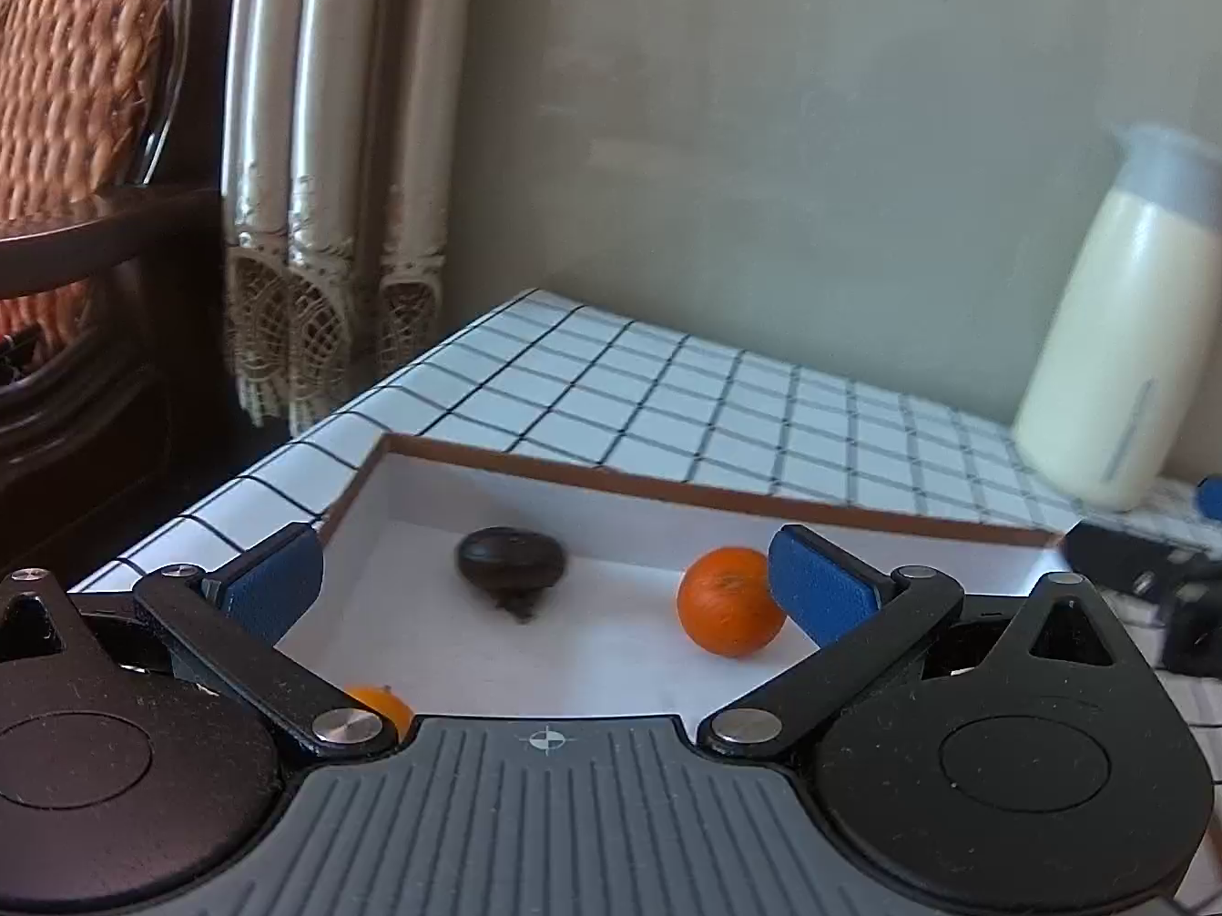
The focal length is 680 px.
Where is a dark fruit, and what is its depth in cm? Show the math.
Position in the image: (510, 559)
Edges: (471, 532), (548, 590)
Apparent span = √((548 − 471)² + (590 − 532)²) = 96 px
True span ≈ 3.8 cm
Depth = focal length × true span ÷ apparent span = 680 × 3.8 ÷ 96 = 26.9 cm
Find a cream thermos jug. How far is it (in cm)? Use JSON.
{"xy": [1132, 320], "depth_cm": 33.2}
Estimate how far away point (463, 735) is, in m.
0.060
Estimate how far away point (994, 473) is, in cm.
40.9
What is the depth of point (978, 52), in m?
0.420
